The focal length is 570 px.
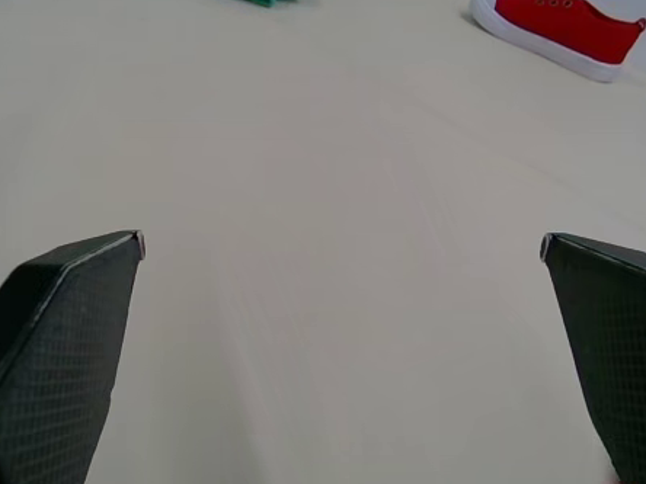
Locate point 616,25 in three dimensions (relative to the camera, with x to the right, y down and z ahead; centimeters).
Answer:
(29.5, -21.8, 56.6)

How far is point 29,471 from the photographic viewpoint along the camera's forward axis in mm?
62

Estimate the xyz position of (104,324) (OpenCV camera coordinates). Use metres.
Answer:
(-0.032, 0.012, 0.084)

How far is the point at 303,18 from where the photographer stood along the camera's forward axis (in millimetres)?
503

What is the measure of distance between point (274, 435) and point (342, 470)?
0.022 m

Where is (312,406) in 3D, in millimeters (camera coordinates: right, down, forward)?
(-3, 52, 182)

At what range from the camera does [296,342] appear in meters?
0.201

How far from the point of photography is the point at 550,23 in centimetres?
58.7

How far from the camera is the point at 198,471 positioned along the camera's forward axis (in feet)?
0.506

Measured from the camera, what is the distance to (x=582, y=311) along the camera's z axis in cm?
8.9

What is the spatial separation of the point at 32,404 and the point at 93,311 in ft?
0.063

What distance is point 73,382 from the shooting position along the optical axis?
7.2 centimetres

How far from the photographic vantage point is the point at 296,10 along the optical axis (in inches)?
20.30

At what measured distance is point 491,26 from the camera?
0.617m
